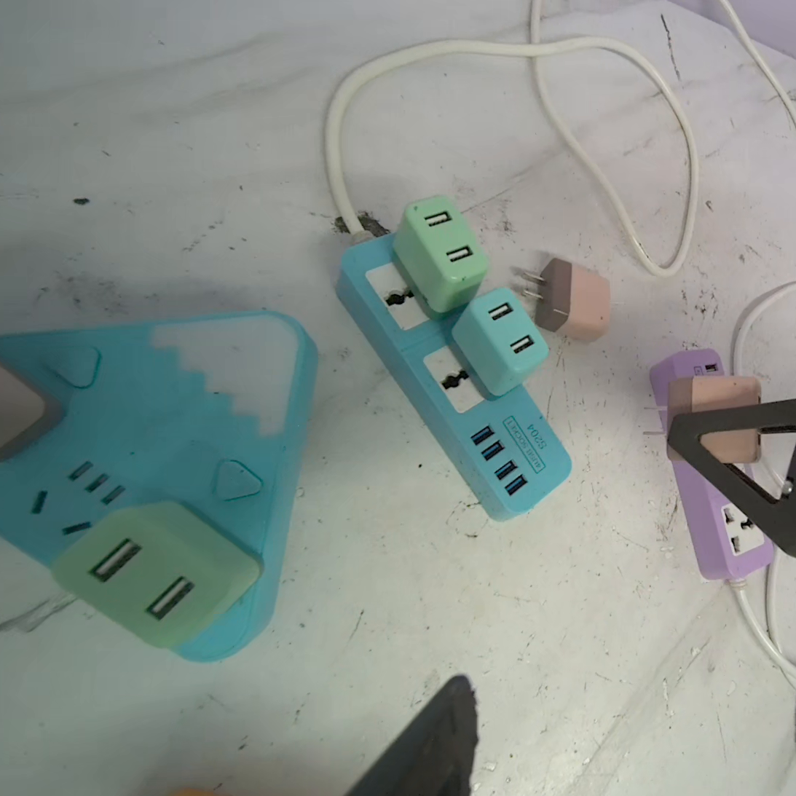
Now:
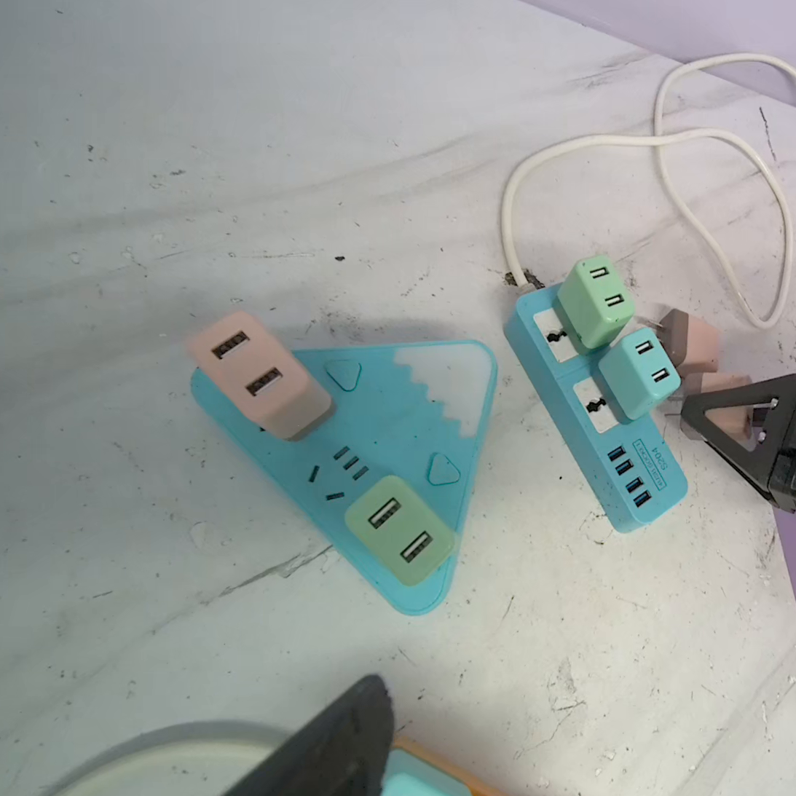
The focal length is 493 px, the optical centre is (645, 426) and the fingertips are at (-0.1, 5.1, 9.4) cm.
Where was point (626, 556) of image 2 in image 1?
[505, 546]
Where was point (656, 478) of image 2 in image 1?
[533, 459]
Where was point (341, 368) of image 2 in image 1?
[68, 358]
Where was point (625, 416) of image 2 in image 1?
[488, 392]
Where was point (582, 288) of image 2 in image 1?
[417, 239]
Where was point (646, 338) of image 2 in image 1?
[503, 300]
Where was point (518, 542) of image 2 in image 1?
[367, 546]
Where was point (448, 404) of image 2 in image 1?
[239, 396]
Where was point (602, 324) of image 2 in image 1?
[446, 284]
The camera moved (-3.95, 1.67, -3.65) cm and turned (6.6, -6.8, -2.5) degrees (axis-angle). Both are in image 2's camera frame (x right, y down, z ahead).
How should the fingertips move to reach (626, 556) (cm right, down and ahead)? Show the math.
Same point in image 1: (505, 546)
Lens distortion: small
Without the rotation = (505, 546) rotated by (-6.6, 6.8, 2.5) degrees = (556, 599)
Disparity in x = 556 - 626 = -70 px
Pixels from centre = 556 - 645 = -89 px
Depth = (focal length × move right - pixels from centre × move ahead) / disparity = (493 × (-3.95) - (-89) × (-3.65)) / (-70) = (-1947.35 - 324.85) / (-70) = -2272.2 / (-70) = 32.5 cm
Right of the camera ≈ -1.3 cm
Down from the camera ≈ 8.1 cm
Offset = (right, down, depth) - fingertips = (-1.3, 8.1, 32.5) - (-0.1, 5.1, 9.4) = (-1.2, 3.0, 23.1) cm
Would closing now pinch that exact spot? no
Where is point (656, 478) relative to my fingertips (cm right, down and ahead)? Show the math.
Same point in image 1: (533, 459)
Lens distortion: small
Without the rotation = (533, 459) rotated by (-6.6, 6.8, 2.5) degrees = (590, 512)
Disparity in x = 590 - 656 = -66 px
Pixels from centre = 590 - 645 = -55 px
Depth = (focal length × move right - pixels from centre × move ahead) / disparity = (493 × (-3.95) - (-55) × (-3.65)) / (-66) = (-1947.35 - 200.75) / (-66) = -2148.1 / (-66) = 32.5 cm
Right of the camera ≈ 0.7 cm
Down from the camera ≈ 3.2 cm
Offset = (right, down, depth) - fingertips = (0.7, 3.2, 32.5) - (-0.1, 5.1, 9.4) = (0.8, -1.9, 23.1) cm
Would closing now pinch that exact spot? no
